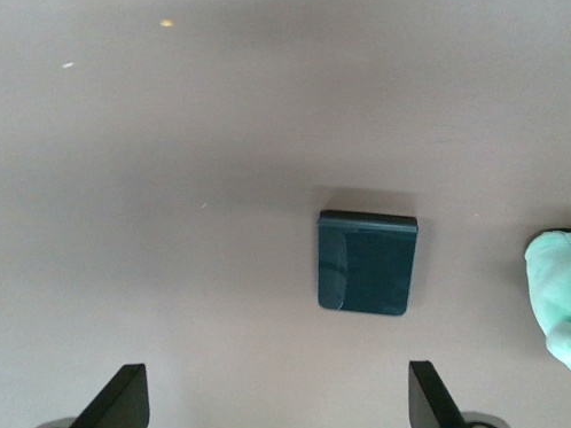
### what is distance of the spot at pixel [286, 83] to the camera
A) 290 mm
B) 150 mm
A)

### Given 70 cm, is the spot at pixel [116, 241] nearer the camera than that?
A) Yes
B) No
A)

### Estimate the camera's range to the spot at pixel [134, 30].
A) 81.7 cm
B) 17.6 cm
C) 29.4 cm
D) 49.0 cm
C)

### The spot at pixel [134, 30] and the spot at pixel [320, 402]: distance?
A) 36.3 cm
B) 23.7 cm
A)

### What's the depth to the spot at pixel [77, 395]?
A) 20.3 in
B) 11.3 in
A)

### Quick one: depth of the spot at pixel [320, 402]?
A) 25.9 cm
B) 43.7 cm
B)

